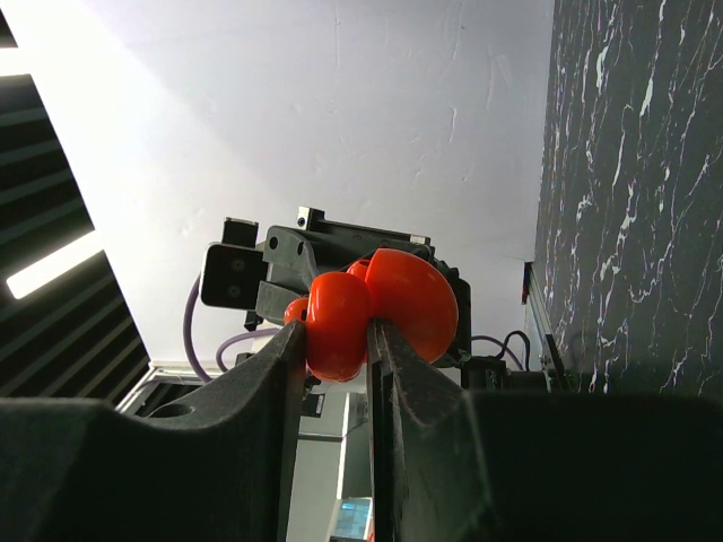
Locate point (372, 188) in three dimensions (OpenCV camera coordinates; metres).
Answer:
(0.018, -0.163, 0.829)

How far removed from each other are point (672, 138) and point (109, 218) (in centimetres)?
103.0

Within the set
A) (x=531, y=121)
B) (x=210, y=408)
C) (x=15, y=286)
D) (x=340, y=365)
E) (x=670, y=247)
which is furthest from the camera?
(x=15, y=286)

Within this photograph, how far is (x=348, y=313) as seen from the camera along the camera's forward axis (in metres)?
0.134

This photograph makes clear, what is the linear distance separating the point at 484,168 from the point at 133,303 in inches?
34.47

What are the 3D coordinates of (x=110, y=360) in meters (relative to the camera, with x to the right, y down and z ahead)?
(-1.367, 0.463, 2.388)

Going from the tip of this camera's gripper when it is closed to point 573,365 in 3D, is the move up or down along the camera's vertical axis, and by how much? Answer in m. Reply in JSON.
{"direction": "down", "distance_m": 0.092}

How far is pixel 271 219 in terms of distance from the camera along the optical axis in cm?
90.1

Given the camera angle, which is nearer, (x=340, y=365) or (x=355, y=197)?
(x=340, y=365)

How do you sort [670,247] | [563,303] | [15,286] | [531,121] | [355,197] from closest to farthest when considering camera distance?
[670,247] < [563,303] < [531,121] < [355,197] < [15,286]

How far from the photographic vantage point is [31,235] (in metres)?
2.016

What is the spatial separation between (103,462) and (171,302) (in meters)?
1.124

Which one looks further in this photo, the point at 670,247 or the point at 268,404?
the point at 670,247

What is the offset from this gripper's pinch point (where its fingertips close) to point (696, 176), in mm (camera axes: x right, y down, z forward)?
(202, -74, 105)

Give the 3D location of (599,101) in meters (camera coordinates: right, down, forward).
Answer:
(0.229, -0.168, 0.425)

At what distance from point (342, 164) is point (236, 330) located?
0.496 metres

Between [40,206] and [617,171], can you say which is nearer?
[617,171]

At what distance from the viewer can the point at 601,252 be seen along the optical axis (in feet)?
1.389

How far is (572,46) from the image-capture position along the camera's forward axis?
52.1 cm

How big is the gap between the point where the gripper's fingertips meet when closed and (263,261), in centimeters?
16.4

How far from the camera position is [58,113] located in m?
0.870

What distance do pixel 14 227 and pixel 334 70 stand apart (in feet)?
6.273

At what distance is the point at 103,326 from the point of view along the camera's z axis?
237.4 centimetres

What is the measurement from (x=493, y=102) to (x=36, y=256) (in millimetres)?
2144

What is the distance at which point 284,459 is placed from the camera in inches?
3.65

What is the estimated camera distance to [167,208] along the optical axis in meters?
0.934

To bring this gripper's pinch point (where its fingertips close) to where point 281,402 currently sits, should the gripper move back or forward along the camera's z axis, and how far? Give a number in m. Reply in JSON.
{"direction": "back", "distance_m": 0.058}
